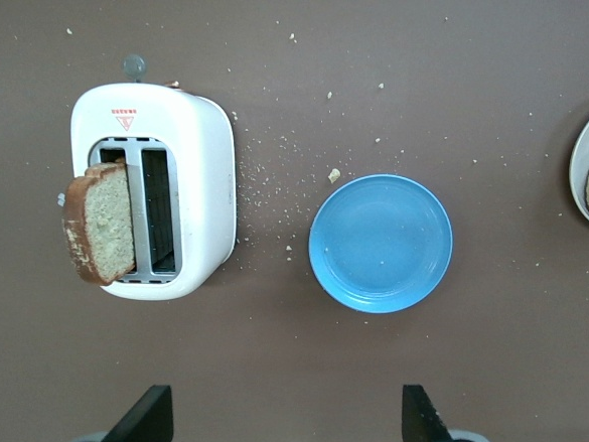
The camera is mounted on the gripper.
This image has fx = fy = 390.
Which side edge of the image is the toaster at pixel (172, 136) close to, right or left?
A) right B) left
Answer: B
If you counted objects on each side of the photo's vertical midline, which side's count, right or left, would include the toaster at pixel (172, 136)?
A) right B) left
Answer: B
